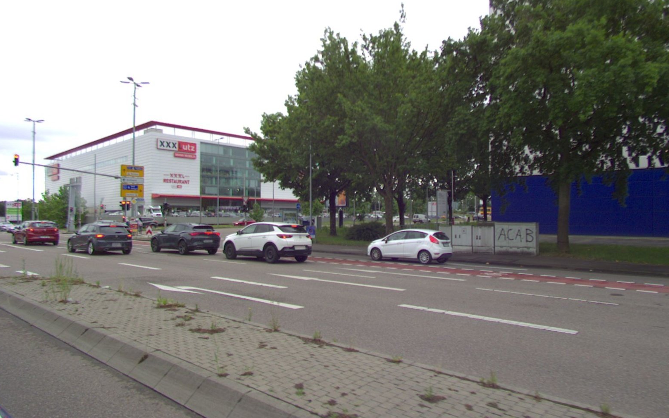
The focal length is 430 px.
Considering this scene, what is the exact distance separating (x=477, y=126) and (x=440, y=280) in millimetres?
10552

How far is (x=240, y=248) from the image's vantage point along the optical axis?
1789 centimetres

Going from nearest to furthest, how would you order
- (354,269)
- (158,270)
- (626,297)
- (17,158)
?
(626,297) < (158,270) < (354,269) < (17,158)

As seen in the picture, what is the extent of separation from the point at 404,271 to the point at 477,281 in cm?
319

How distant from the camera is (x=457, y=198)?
55773 mm

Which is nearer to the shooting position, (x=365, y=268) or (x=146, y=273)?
(x=146, y=273)

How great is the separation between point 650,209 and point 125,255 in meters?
33.1

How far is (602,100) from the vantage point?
16.4 meters

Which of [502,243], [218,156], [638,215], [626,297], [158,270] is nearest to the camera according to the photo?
[626,297]

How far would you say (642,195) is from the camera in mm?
29789

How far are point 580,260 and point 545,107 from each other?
6.67 metres

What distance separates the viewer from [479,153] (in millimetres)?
25352

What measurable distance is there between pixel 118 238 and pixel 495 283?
16405 mm

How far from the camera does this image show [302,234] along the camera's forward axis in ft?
55.7

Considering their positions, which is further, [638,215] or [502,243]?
[638,215]

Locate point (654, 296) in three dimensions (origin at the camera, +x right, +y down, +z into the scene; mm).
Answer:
(7211, 1912, 9567)

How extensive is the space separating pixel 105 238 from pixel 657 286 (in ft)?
67.1

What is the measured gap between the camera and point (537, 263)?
1826 cm

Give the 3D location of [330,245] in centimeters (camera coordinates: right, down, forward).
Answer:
(-26, 243, 2975)

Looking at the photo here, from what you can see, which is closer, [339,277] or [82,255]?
[339,277]

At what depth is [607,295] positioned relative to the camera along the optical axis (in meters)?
9.58

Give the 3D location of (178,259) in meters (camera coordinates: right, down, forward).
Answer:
(-6.83, 2.14, 18.97)

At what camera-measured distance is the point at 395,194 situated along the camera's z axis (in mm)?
27412
